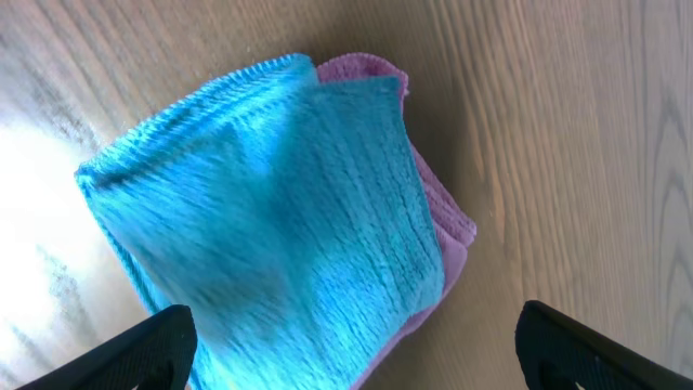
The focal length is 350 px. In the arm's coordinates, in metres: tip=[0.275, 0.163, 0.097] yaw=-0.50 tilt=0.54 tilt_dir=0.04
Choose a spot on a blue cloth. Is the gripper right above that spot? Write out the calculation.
Blue cloth: at (253, 194)
Going straight down, the gripper lands at: (284, 254)
Offset right in the picture ≈ -0.011 m
Offset up in the picture ≈ 0.025 m
Picture right, in the arm's axes = (cos(yaw), sin(yaw)) = (cos(-0.50), sin(-0.50)) = (0.878, -0.479)
Picture up, in the arm's axes = (-sin(yaw), cos(yaw)) = (0.479, 0.878)
Move = offset right · picture right + offset up · picture up = -0.011 · (0.878, -0.479) + 0.025 · (0.479, 0.878) = (0.002, 0.027) m
New position = tip + move = (0.275, 0.163) + (0.002, 0.027) = (0.277, 0.190) m
Length of the move = √(0.002² + 0.027²) = 0.027 m
Lined up (within 0.02 m)? 0.027 ≥ 0.02, so no
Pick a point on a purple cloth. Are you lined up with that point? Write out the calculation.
Purple cloth: at (357, 65)
Going straight down, the gripper lands at: (284, 254)
Offset right in the picture ≈ 0.041 m
Offset up in the picture ≈ 0.079 m
Picture right, in the arm's axes = (cos(yaw), sin(yaw)) = (cos(-0.50), sin(-0.50)) = (0.878, -0.479)
Picture up, in the arm's axes = (-sin(yaw), cos(yaw)) = (0.479, 0.878)
Move = offset right · picture right + offset up · picture up = 0.041 · (0.878, -0.479) + 0.079 · (0.479, 0.878) = (0.074, 0.050) m
New position = tip + move = (0.275, 0.163) + (0.074, 0.050) = (0.349, 0.213) m
Length of the move = √(0.074² + 0.050²) = 0.089 m
Lined up (within 0.02 m)? 0.089 ≥ 0.02, so no
